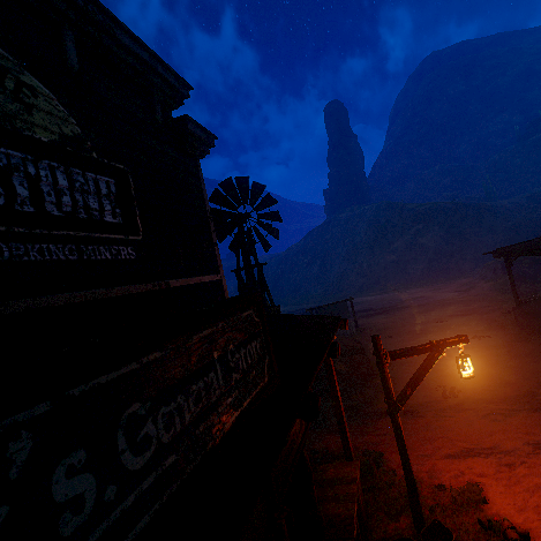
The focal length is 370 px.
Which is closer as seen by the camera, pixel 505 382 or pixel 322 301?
pixel 505 382

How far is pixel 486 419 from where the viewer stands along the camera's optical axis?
943 cm

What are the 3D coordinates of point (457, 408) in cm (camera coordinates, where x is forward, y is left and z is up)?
(1041, -537, -393)

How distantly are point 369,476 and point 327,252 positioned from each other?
197 ft

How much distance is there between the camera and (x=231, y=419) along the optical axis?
254 cm

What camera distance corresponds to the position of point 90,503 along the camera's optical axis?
1.41 meters

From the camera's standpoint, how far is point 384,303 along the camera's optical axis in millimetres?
34355

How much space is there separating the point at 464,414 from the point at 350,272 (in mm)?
44054

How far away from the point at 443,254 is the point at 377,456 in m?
41.0

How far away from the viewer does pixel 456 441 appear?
8860 millimetres

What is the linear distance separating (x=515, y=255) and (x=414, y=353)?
11.8 metres

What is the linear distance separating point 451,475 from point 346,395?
5.97 metres

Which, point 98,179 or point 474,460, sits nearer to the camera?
point 98,179

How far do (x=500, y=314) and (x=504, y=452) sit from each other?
1421cm

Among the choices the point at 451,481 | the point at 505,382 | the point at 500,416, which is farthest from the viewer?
the point at 505,382

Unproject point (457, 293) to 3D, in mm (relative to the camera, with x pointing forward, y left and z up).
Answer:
(30304, -15936, -1932)

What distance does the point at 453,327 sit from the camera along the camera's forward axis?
19.5 metres

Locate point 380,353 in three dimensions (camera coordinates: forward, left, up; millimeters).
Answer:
(6414, -1938, -1438)

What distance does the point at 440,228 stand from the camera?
4659 centimetres

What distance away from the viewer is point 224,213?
475 inches

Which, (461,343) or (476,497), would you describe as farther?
(476,497)

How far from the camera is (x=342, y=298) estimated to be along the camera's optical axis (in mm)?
49154

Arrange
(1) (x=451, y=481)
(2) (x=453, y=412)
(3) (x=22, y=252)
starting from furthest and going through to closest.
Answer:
(2) (x=453, y=412) → (1) (x=451, y=481) → (3) (x=22, y=252)
